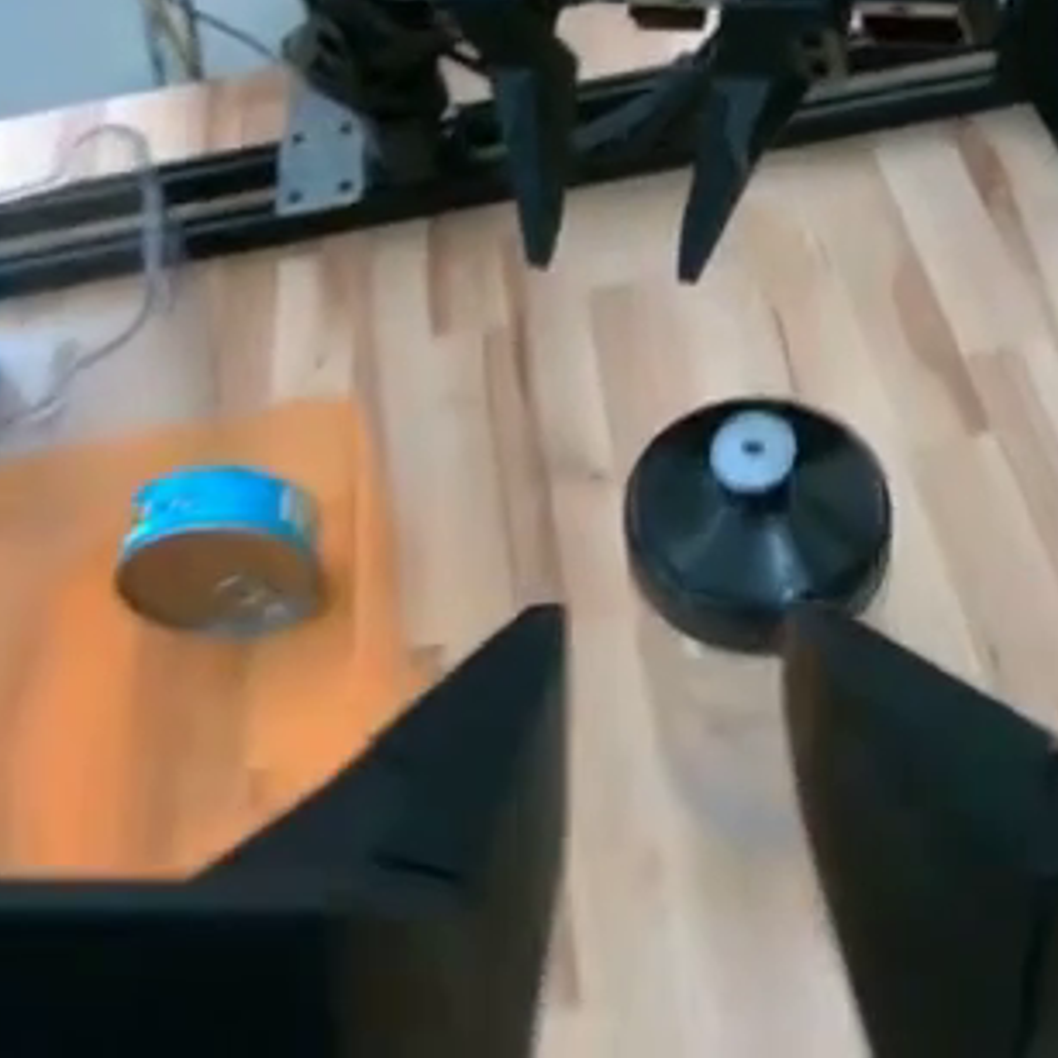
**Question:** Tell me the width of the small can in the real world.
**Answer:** around 77 mm

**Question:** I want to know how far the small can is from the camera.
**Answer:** around 476 mm

